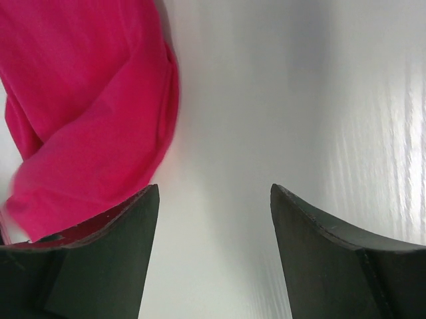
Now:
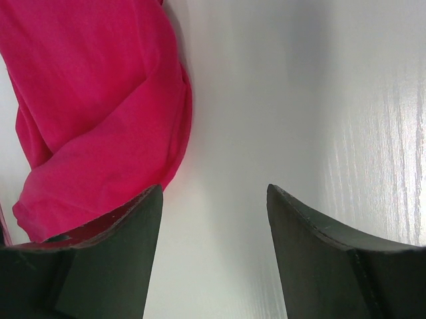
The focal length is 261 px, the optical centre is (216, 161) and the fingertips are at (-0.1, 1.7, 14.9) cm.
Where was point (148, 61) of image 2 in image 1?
[131, 39]
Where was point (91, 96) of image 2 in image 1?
[77, 80]
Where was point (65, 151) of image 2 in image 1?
[55, 140]
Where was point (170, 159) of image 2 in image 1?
[158, 145]
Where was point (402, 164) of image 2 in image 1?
[406, 164]
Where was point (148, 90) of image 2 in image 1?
[132, 70]
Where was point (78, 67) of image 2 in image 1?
[62, 50]
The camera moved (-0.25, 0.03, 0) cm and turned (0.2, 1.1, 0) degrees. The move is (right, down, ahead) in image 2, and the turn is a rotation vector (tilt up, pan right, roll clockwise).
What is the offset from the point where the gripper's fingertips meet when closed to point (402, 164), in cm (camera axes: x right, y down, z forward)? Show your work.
In image 1: (406, 164)
Lens distortion: small
With the camera's turn undone = (406, 164) rotated by (-0.2, -1.1, 0) degrees = (398, 165)
Parallax in x = 398 - 402 = -4 px, too small to triangulate
Depth ≈ 17.8 cm
Right of the camera ≈ 12.9 cm
Down from the camera ≈ 0.2 cm
From the fingertips = (right, down, depth) - fingertips = (12.9, 0.2, 17.8) - (-0.1, 1.7, 14.9) = (13.0, -1.5, 2.9) cm
Between the fingers? no
